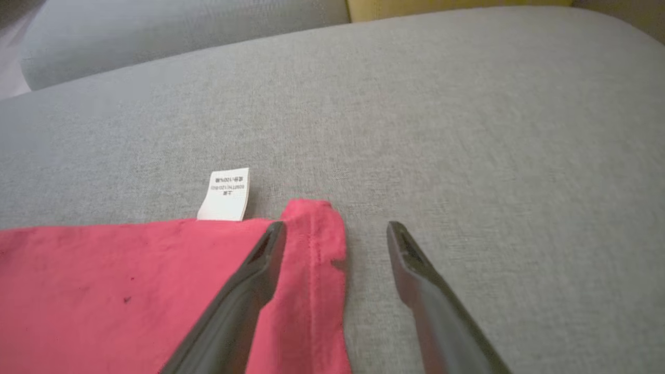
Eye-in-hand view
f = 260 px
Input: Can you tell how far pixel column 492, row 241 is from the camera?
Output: About 5.3 inches from the camera.
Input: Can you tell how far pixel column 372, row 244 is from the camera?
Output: About 5.4 inches from the camera.
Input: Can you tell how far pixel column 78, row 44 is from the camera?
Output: About 13.9 inches from the camera.
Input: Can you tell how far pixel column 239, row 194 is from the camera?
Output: About 5.8 inches from the camera.
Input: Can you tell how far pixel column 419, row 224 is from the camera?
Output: About 5.5 inches from the camera.
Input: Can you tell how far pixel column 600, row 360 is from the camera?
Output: About 4.3 inches from the camera.
